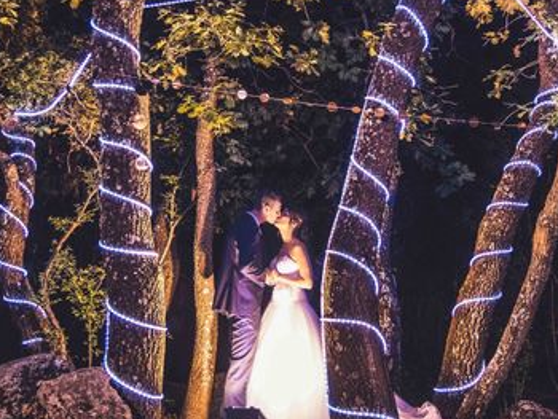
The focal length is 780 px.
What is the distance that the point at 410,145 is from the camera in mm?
10121

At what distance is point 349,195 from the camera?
634 centimetres

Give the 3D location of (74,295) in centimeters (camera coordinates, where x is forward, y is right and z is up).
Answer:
(934, -242, -101)

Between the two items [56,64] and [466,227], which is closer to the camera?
[56,64]

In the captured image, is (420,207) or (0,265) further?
(420,207)

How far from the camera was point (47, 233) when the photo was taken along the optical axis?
10.6 meters

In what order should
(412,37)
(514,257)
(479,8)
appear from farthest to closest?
1. (514,257)
2. (479,8)
3. (412,37)

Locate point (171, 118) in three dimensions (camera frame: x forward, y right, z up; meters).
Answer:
(9.09, -1.25, 1.06)

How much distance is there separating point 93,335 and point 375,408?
15.6 feet

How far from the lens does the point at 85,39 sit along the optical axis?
28.6ft

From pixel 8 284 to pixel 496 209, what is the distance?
16.5 ft

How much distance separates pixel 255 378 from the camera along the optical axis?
7.74 metres

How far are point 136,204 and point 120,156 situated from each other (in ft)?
1.42

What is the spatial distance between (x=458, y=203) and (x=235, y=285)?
4875 mm

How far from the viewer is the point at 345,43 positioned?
8751 mm

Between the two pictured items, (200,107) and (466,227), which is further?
(466,227)

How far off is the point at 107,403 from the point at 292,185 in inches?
186

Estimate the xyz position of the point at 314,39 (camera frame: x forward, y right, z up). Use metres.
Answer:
(8.35, 0.39, 1.84)

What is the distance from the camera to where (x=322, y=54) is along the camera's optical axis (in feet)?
27.8

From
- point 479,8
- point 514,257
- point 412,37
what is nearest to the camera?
point 412,37

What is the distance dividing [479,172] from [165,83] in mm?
6198

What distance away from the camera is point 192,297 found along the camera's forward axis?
35.8 ft

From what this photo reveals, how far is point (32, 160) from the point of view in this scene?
8376 millimetres
